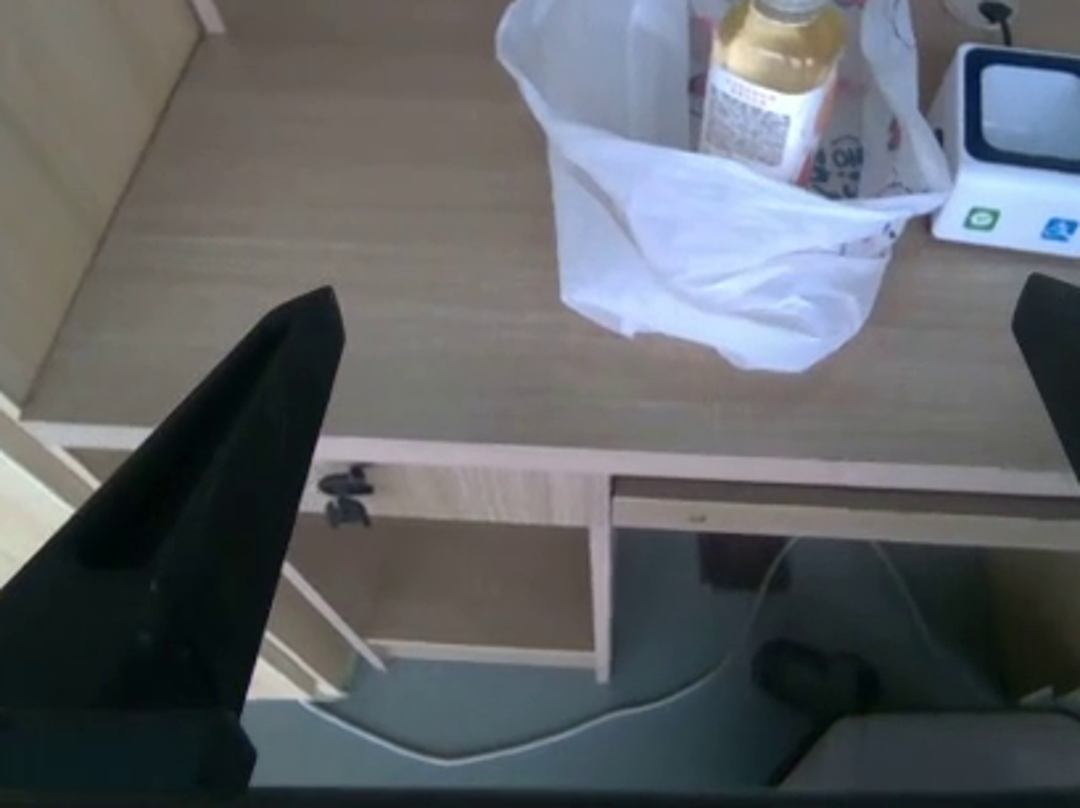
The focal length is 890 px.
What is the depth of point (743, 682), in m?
1.031
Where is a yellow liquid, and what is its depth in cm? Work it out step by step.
Position in the image: (780, 54)
Endpoints: (717, 41), (838, 52)
Size in pixels = sqrt((838 - 717)**2 + (52 - 41)**2) = 121 px
Actual size ~ 5.7 cm
Depth = focal length * actual size / size in pixels = 890 * 5.7 / 121 = 41.9 cm
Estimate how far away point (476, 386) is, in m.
0.468
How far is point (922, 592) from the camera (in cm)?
108.7
